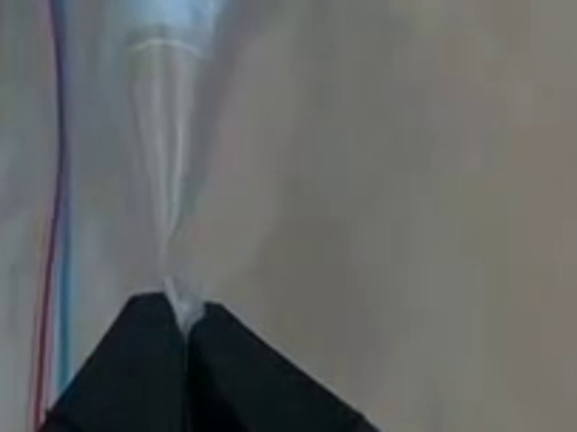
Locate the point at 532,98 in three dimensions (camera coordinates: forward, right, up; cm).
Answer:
(35.6, 8.4, 4.3)

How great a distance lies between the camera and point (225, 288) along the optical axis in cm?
29.9

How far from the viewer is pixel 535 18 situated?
0.373 meters

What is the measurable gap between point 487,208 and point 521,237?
1.4cm

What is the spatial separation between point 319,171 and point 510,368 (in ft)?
0.281

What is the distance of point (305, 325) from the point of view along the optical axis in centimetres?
29.9

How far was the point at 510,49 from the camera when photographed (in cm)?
36.4

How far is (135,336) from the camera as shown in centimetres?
9.0

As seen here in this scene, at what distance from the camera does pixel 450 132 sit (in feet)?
1.123

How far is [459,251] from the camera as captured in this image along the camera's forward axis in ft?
1.056

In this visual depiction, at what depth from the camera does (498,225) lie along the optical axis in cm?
32.9

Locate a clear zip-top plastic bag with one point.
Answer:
(117, 46)

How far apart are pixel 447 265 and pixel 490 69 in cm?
8.3

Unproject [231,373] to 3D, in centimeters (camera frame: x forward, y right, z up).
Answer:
(8.2, -0.5, -1.4)

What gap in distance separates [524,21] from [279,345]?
0.538 feet
